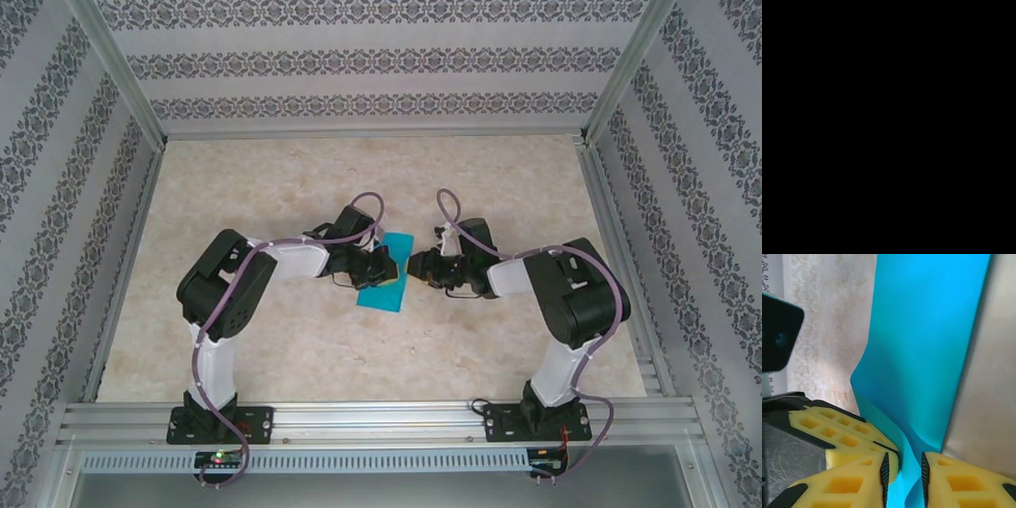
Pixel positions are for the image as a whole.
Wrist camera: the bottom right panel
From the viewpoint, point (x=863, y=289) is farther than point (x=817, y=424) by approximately 2 in.
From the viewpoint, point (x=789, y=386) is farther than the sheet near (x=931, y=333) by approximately 20 in.
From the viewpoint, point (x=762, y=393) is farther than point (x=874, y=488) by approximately 3 in.
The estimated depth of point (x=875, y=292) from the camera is 6 in.
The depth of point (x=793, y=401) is 5 in.
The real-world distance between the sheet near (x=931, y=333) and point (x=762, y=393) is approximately 5 in.
